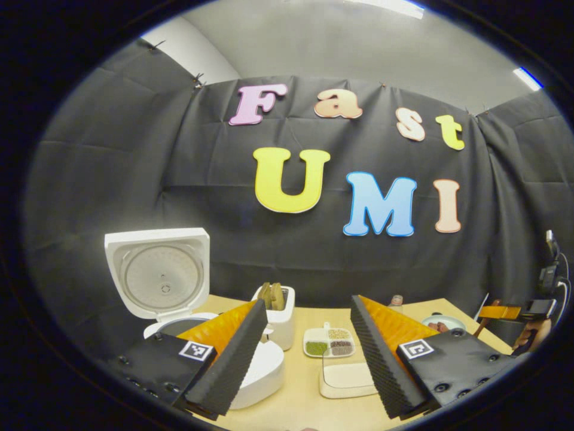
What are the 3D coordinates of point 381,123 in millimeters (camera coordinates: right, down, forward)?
(477, -552, 798)

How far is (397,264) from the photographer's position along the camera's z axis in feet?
2.633

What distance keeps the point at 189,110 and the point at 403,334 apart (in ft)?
4.565

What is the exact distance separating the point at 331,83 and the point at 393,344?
1.248 metres

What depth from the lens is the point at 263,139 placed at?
898mm

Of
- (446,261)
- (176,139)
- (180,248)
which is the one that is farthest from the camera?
(176,139)

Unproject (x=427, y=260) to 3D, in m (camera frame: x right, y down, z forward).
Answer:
(0.718, 0.264, 0.765)

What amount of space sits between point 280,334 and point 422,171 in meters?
1.011

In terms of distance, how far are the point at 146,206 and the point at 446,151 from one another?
1.633 meters

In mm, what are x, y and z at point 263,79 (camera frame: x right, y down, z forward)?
(-180, -973, 917)

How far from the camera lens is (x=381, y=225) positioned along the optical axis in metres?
0.818

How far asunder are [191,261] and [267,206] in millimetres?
516

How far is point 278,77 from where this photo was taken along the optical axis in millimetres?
901

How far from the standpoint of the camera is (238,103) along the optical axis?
36.22 inches

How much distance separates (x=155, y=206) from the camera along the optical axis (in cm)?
85.8

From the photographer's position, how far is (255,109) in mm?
913

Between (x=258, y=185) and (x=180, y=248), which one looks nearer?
(x=180, y=248)

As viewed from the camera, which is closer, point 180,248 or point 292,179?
point 180,248

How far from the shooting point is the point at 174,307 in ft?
1.294

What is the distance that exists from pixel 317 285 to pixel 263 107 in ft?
3.665

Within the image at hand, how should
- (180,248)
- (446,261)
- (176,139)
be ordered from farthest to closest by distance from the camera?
1. (176,139)
2. (446,261)
3. (180,248)

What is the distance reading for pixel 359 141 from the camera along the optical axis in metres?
0.830
